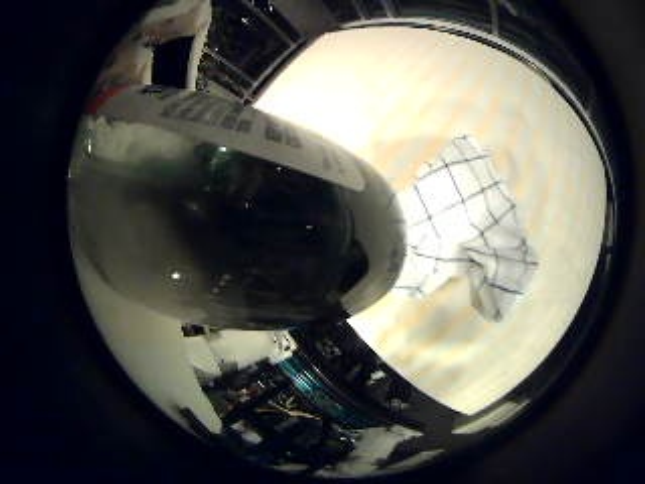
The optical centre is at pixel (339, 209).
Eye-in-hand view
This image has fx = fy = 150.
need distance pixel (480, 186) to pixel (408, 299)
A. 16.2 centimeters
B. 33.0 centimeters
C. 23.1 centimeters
C. 23.1 centimeters
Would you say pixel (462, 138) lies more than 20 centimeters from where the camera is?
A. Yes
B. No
A. Yes
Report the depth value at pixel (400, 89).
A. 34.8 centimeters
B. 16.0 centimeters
A. 34.8 centimeters
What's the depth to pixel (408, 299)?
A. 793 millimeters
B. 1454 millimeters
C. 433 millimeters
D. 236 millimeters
D. 236 millimeters
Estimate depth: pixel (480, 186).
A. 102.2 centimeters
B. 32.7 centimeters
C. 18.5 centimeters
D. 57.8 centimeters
C. 18.5 centimeters
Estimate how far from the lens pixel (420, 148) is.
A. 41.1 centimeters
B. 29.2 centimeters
B. 29.2 centimeters
